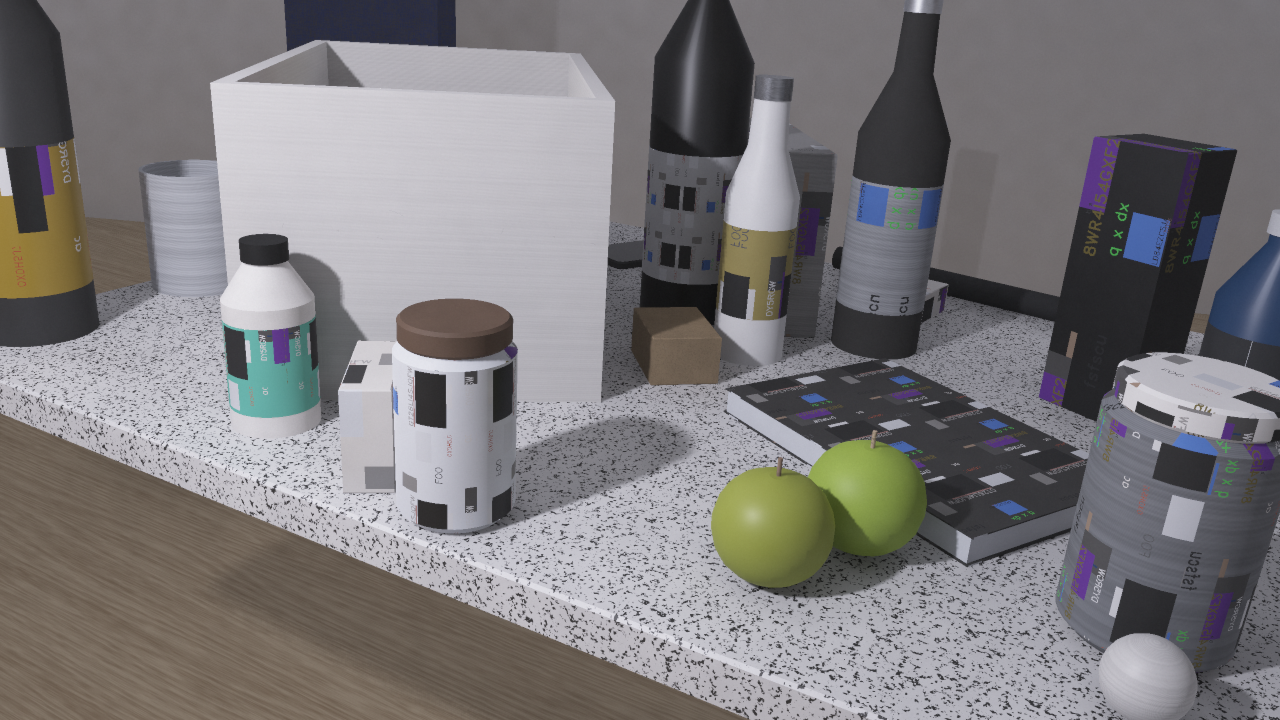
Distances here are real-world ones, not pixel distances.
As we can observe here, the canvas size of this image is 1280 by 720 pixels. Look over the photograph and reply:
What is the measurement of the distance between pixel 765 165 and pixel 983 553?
0.358m

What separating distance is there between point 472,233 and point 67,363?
33.7 cm

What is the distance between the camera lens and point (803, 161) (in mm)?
874

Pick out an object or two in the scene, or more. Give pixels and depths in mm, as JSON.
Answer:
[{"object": "bottle", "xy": [270, 343], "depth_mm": 657}, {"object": "ball", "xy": [1147, 678], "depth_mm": 444}]

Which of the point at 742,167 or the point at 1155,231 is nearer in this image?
the point at 1155,231

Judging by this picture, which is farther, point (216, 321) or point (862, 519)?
point (216, 321)

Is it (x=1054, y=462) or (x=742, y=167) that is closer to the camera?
(x=1054, y=462)

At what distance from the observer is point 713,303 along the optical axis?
3.094 ft

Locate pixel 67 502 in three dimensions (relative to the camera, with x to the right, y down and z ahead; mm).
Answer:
(-1101, 274, 1978)

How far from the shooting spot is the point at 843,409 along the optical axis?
0.733m

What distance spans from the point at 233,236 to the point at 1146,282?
63.9 centimetres

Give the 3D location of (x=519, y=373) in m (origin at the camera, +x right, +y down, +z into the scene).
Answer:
(-0.088, 0.010, 0.752)

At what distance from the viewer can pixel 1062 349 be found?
80.3 cm

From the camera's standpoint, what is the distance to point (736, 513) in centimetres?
52.7

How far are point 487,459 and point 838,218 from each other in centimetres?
323.6

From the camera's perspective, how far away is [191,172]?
0.979 metres

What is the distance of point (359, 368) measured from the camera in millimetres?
624

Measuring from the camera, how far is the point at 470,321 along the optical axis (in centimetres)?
55.6
